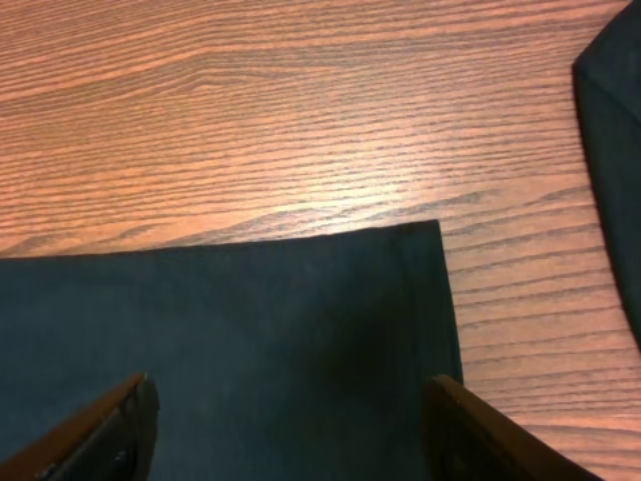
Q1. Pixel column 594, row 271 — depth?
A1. Approximately 230 millimeters.

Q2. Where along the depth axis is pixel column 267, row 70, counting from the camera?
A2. Approximately 254 millimeters.

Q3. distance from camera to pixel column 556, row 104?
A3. Approximately 236 millimeters.

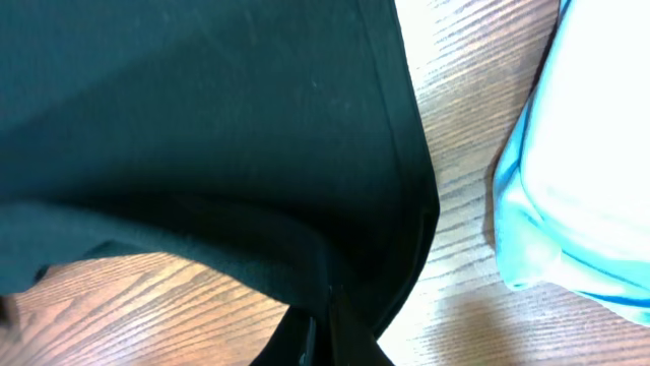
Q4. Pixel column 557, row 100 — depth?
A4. Approximately 164 millimeters.

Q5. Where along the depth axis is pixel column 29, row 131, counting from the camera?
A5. Approximately 276 millimeters.

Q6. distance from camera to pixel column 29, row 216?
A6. Approximately 298 millimeters.

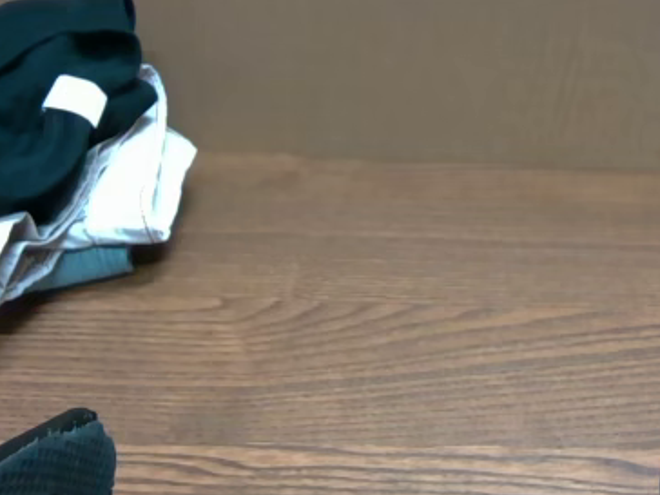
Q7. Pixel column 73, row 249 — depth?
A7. Approximately 391 millimeters.

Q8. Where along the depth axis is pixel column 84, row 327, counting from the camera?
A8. Approximately 385 millimeters.

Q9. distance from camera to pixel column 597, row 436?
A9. Approximately 307 millimeters.

